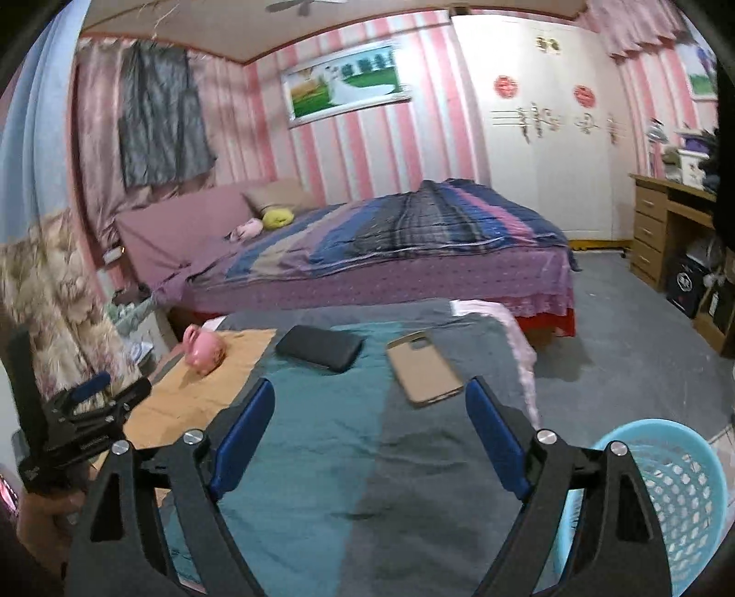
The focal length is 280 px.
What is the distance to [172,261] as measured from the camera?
1.576m

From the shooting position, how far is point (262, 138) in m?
2.678

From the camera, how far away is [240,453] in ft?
0.257

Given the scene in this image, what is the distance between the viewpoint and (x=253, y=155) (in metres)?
2.688

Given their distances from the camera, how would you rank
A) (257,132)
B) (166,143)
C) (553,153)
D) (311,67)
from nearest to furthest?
(166,143), (553,153), (311,67), (257,132)

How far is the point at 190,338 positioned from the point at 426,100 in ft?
9.225

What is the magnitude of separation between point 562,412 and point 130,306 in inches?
81.01

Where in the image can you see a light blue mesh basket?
(680, 496)

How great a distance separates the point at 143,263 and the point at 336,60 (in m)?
2.624

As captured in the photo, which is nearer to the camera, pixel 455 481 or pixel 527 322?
pixel 455 481

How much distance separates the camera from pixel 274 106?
2473mm

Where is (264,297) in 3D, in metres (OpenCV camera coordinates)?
(-0.437, -0.019, 1.143)

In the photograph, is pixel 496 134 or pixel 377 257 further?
pixel 496 134

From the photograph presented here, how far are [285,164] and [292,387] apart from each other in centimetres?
300.8

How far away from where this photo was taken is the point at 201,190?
1.934 meters

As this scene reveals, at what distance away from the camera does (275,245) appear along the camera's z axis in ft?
4.481

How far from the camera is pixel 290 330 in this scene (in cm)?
51.6

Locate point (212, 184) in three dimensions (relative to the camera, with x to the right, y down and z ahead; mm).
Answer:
(-1389, -1043, 2085)
